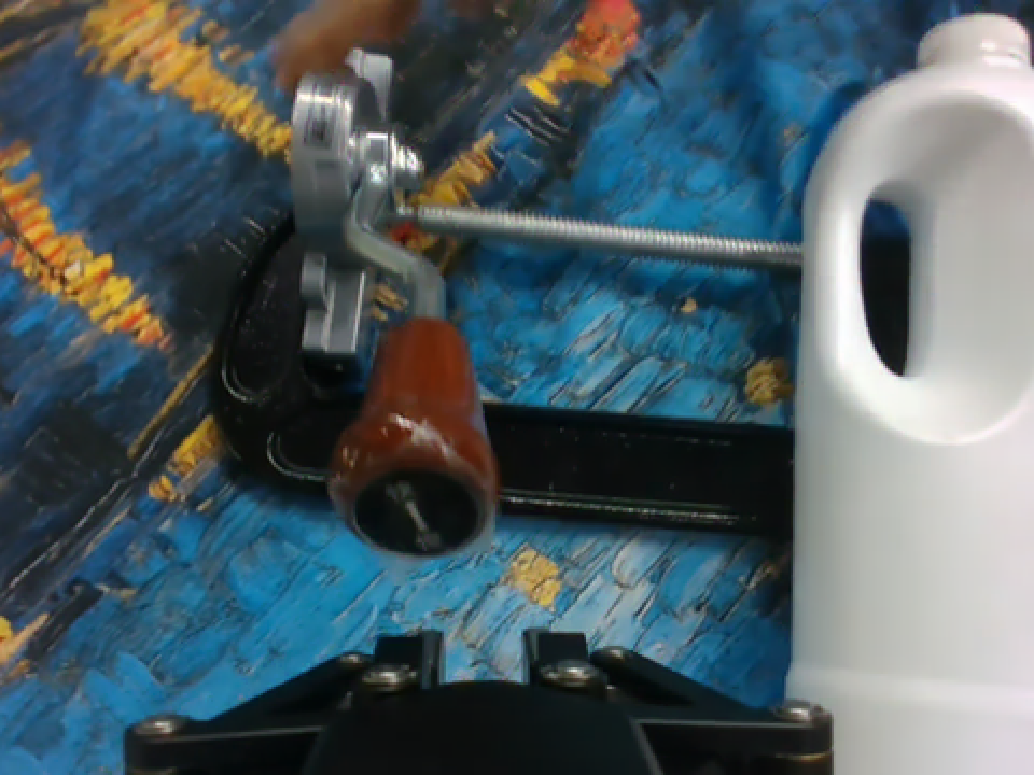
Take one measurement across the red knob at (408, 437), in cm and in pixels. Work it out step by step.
Real span ~ 3.4 cm
Edges: (343, 437), (485, 437)
Span in pixels = 485 - 343 = 142 px
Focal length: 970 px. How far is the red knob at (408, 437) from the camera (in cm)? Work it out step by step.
Distance = focal length * real span / span in pixels = 970 * 3.4 / 142 = 23.2 cm
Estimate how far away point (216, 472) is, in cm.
40.9
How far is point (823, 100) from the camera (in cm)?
45.8
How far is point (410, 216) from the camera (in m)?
0.422
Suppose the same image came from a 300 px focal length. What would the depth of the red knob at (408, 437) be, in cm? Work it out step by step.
Distance = focal length * real span / span in pixels = 300 * 3.4 / 142 = 7.2 cm
